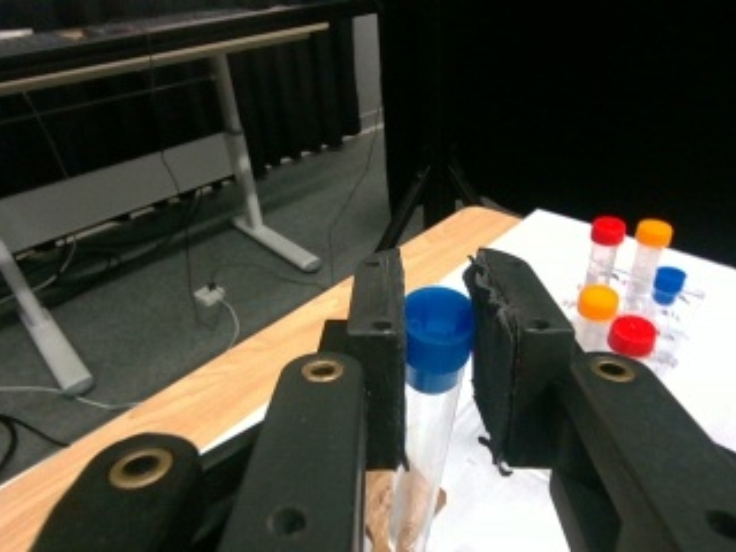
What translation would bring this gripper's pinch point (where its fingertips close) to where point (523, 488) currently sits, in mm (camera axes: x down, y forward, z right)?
(125, 194, 82)

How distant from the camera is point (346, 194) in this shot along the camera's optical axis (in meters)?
2.141

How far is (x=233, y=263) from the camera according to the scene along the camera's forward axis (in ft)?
5.725

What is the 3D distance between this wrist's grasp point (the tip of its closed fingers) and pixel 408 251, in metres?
0.478

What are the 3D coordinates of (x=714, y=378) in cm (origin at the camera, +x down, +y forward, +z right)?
(7.8, 36.6, 26.4)

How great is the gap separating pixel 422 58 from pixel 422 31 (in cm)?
7.0

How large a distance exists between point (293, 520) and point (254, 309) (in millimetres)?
1508

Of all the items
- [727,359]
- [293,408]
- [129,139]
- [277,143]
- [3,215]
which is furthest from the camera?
[277,143]

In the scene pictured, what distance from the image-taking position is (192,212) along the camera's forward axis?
82.96 inches

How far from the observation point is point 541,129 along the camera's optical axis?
3.933ft

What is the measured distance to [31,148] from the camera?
5.343 feet

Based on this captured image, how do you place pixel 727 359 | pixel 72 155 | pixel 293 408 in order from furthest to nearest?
pixel 72 155
pixel 727 359
pixel 293 408

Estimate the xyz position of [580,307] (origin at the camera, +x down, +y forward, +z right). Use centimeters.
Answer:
(1.7, 27.0, 11.7)

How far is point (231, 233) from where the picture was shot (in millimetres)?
1928

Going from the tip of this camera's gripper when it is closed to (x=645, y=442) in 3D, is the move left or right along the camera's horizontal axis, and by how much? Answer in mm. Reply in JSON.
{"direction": "right", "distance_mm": 17}

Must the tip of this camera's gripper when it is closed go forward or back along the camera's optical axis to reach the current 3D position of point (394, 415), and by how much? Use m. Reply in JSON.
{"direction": "back", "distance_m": 0.034}

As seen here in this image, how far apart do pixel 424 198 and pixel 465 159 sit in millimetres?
187

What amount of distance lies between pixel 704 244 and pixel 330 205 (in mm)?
1396

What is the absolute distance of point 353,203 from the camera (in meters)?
2.051

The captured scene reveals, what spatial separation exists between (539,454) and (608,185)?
115.2 cm

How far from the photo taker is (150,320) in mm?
1514

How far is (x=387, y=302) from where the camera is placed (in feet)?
0.271

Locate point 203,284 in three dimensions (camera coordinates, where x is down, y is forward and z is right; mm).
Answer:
(26, 1662, -536)

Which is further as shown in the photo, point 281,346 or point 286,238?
point 286,238

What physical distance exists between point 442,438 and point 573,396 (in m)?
0.049

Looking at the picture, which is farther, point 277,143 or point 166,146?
point 277,143

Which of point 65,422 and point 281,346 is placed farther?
point 65,422
